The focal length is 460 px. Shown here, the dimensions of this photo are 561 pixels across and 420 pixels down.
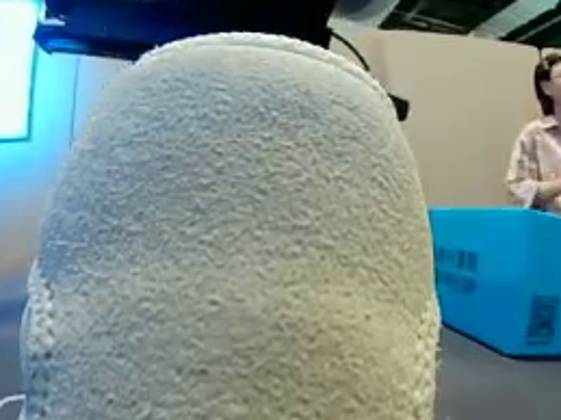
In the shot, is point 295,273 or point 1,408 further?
point 1,408

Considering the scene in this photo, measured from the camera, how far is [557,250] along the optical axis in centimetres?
39.6

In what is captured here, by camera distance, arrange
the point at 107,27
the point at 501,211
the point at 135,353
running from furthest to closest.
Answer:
the point at 501,211 > the point at 107,27 > the point at 135,353

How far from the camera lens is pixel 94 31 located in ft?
0.46

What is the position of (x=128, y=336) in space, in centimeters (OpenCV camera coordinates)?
(-1.8, 1.5, 5.2)

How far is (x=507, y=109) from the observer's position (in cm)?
194.6

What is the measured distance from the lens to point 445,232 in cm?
54.3

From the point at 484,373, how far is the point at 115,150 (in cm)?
36.1

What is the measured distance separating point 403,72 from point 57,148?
5.124 ft

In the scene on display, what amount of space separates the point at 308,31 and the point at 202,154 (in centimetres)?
9.9

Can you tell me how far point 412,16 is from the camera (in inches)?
205.14

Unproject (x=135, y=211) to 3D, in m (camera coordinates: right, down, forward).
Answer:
(-0.019, 0.000, 0.058)

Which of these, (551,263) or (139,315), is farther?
(551,263)

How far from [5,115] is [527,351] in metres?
1.84

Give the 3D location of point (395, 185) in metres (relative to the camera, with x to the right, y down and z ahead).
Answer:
(0.017, -0.004, 0.068)

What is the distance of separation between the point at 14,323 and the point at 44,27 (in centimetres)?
33.8

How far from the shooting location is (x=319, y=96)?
69 mm

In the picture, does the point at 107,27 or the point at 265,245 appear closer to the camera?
the point at 265,245

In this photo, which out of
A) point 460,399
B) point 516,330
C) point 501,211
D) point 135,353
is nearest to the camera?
point 135,353

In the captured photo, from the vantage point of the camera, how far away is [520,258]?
396 millimetres

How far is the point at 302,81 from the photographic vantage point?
69mm

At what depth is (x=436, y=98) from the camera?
6.545 ft

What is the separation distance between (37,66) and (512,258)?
1902 millimetres
